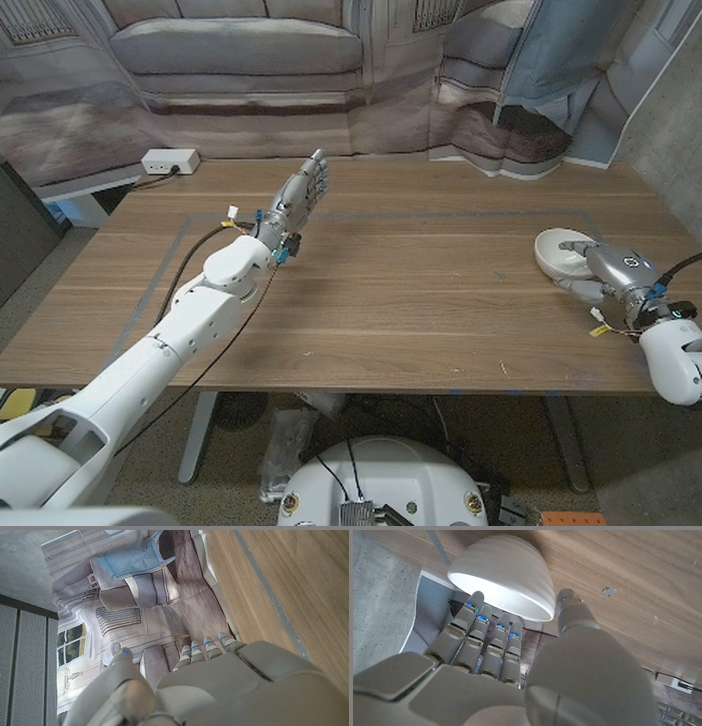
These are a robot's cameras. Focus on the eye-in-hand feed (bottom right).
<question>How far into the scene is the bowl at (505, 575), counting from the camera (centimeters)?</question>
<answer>Roughly 13.3 cm from the viewpoint.</answer>
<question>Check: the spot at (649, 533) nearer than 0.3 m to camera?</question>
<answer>Yes.</answer>
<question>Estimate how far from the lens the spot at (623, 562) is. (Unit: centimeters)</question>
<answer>Looks like 16.6 cm.</answer>
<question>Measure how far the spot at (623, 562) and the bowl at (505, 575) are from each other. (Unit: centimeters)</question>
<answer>approx 11.8 cm</answer>
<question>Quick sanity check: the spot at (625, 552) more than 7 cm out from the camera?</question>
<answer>Yes.</answer>
